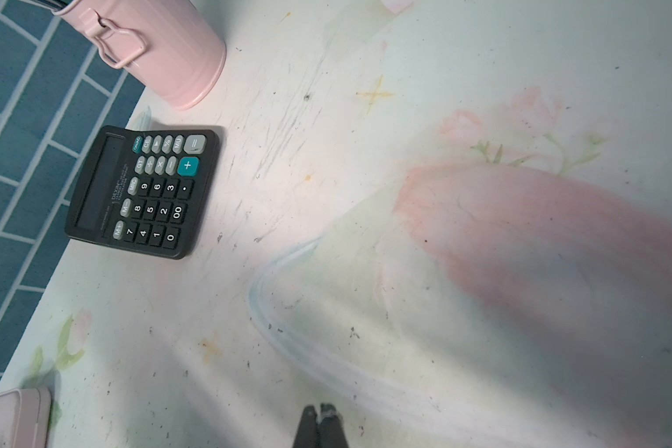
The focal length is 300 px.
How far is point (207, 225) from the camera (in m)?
0.268
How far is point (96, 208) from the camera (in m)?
0.300
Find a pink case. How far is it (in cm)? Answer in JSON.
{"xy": [134, 14], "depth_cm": 24.3}
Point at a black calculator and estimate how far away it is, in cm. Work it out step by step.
Pixel: (137, 204)
Edges: (127, 250), (156, 130)
Span in pixels = √((156 - 127)² + (250 - 130)²) = 123 px
Real span ≈ 11.8 cm
Depth = focal length · real span / span in pixels = 300 · 11.8 / 123 = 28.8 cm
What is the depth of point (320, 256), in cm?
20.7
